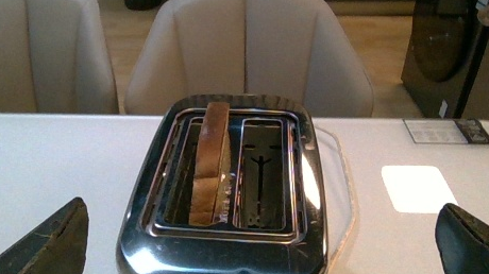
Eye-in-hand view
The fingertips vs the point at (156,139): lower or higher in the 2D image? lower
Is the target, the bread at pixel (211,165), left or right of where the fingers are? left
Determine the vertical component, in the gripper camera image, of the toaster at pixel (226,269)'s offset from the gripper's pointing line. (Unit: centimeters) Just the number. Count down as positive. 15.3
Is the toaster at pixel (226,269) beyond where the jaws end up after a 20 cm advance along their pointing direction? no
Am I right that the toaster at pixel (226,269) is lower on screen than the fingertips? yes
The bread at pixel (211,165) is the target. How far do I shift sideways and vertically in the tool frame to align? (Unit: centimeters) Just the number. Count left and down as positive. 2.1, 12.3
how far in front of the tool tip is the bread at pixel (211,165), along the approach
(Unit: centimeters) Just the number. 18.9
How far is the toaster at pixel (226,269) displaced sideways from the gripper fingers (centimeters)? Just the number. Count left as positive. 0.8
